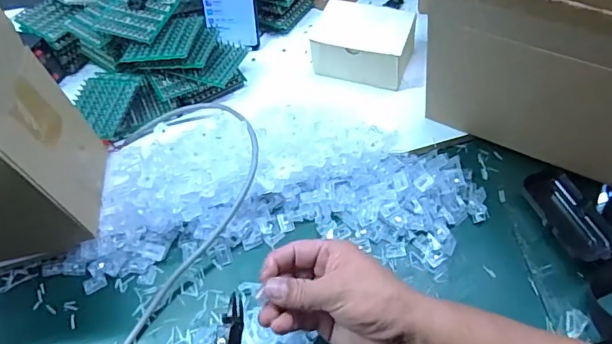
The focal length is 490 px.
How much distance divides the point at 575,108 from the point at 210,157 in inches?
15.33

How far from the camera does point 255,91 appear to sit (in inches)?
25.54

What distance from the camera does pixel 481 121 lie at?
55.8 centimetres

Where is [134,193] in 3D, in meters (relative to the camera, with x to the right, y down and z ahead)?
(-0.186, 0.022, 0.555)

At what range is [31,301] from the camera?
540 millimetres

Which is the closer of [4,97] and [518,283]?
[4,97]

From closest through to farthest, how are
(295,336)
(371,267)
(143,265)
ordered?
(371,267), (295,336), (143,265)

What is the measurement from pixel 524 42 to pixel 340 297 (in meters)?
0.282

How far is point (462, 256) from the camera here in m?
0.518

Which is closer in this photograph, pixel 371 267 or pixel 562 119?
pixel 371 267

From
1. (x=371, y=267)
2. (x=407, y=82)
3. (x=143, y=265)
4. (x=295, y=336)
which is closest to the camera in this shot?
(x=371, y=267)

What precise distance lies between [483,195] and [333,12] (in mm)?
324

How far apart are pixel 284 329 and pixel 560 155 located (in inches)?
13.74

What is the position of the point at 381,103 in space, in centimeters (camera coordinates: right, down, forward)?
(9.9, -9.0, 62.3)

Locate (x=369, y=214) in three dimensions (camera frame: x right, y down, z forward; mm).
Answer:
(70, 45, 538)

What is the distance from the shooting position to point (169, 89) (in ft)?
2.055

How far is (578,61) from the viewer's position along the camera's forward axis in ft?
1.371

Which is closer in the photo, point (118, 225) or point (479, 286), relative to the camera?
point (479, 286)

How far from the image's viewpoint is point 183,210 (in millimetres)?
543

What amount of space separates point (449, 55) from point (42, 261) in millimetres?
490

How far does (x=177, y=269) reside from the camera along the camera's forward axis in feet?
1.761

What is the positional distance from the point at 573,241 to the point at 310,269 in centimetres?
28.9

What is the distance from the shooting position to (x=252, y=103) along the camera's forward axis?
2.066 feet
